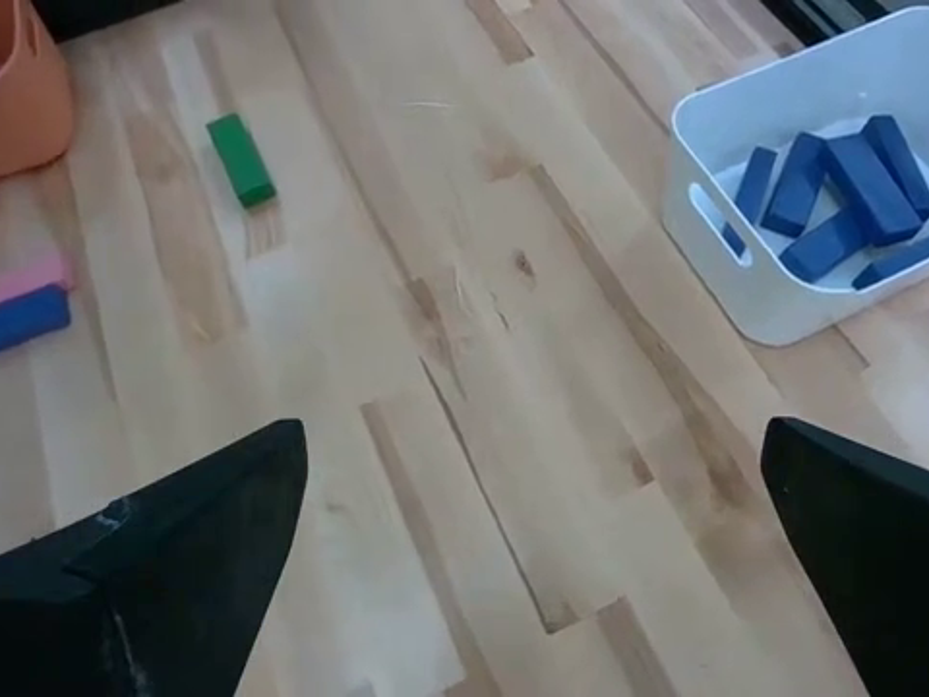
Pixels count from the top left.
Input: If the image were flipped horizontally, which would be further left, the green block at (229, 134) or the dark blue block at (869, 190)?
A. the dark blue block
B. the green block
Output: A
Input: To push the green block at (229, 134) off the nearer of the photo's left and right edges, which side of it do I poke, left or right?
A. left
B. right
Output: B
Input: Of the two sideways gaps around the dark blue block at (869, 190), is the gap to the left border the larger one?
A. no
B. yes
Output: B
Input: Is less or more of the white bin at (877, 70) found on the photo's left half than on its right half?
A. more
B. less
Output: B
